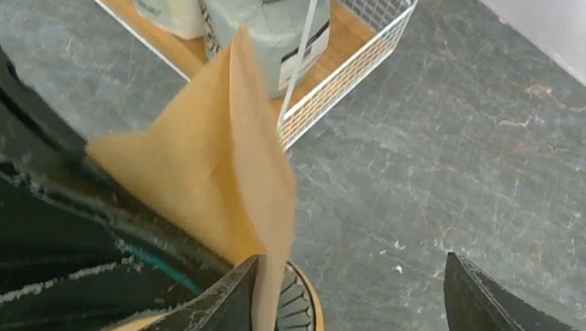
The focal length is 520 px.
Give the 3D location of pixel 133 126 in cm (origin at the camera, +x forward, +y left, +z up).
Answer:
(54.0, 15.4, 3.7)

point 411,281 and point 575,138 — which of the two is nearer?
point 411,281

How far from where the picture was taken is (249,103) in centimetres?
12.9

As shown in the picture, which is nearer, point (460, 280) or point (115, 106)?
point (460, 280)

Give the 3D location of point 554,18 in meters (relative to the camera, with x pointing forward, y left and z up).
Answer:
(0.602, -0.316, 0.179)

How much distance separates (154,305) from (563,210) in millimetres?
530

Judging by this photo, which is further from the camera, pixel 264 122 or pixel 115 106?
pixel 115 106

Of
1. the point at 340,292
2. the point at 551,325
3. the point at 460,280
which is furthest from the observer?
the point at 340,292

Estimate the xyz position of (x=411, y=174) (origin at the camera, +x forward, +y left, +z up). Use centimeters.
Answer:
(55.0, -12.8, -1.0)

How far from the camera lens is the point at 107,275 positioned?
137 mm

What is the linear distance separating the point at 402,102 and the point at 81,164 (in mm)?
494

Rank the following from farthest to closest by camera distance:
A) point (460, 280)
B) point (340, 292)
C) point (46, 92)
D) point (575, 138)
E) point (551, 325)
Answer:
point (575, 138)
point (46, 92)
point (340, 292)
point (460, 280)
point (551, 325)

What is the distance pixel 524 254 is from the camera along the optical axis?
526mm

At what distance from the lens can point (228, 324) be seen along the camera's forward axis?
103 millimetres

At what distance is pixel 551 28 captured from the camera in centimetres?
61.2

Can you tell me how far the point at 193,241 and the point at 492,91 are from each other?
539 mm

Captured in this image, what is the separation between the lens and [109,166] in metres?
0.131

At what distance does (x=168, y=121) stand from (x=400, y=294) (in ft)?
1.374

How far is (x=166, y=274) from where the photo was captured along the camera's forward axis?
0.479 feet

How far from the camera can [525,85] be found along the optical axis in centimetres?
61.1

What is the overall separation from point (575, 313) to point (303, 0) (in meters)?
0.420

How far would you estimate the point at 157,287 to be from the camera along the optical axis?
0.148 m

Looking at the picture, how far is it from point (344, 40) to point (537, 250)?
317 mm
